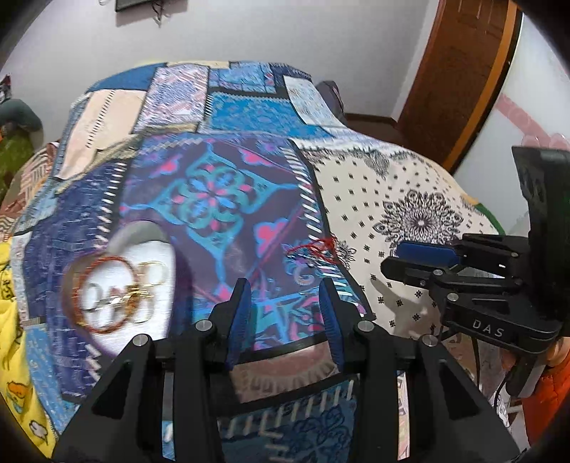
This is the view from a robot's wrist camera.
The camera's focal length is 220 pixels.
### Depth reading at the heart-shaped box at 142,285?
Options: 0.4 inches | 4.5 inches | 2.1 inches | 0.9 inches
4.5 inches

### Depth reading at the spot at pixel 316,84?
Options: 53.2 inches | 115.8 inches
53.2 inches

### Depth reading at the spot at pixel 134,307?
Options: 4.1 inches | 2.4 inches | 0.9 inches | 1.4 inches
4.1 inches

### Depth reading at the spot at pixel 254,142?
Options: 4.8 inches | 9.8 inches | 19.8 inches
9.8 inches

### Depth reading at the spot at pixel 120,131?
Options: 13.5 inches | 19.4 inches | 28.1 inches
13.5 inches

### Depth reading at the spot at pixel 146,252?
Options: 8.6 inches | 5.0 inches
5.0 inches

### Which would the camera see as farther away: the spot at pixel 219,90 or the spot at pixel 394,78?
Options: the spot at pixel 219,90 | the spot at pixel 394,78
the spot at pixel 394,78

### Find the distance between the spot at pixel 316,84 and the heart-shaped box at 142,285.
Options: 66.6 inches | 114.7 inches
66.6 inches

